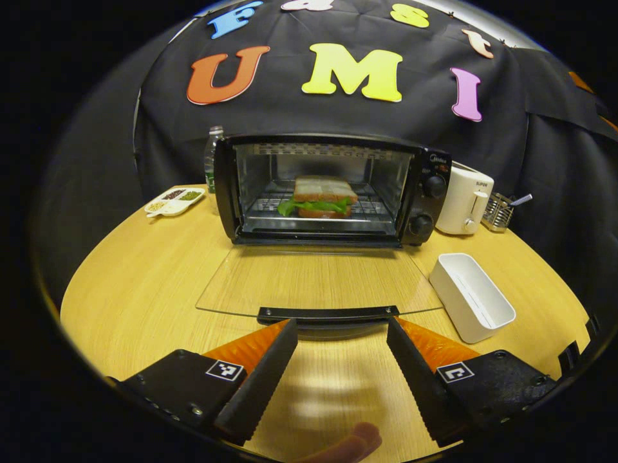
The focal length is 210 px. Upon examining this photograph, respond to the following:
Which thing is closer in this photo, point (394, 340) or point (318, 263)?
point (394, 340)

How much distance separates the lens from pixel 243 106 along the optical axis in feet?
1.666

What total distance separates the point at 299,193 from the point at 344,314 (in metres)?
0.205

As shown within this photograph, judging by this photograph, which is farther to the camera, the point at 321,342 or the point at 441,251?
the point at 441,251

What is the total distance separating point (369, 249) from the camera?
0.314 m

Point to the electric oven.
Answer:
[330,190]

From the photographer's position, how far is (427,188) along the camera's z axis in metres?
0.225

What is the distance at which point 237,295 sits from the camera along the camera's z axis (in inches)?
9.24

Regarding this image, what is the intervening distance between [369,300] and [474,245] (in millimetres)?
272

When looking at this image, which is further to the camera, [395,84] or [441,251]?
[395,84]

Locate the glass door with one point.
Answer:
(317,281)

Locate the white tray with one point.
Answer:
(472, 297)

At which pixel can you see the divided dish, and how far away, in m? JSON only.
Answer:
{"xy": [174, 200], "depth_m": 0.455}

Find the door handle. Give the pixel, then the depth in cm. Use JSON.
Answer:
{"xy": [327, 314], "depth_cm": 17.5}

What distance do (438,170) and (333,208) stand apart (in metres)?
0.164

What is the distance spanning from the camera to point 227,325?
0.194 meters

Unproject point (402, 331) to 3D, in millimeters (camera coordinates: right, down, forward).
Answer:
(57, 74, 107)

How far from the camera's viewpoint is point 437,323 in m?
0.182

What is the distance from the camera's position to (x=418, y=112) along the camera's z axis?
1.596 ft

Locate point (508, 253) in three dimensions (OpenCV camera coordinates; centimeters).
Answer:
(41.3, 5.0, 27.7)

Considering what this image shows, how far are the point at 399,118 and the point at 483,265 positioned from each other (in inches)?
21.31

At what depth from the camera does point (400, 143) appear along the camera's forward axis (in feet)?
0.688
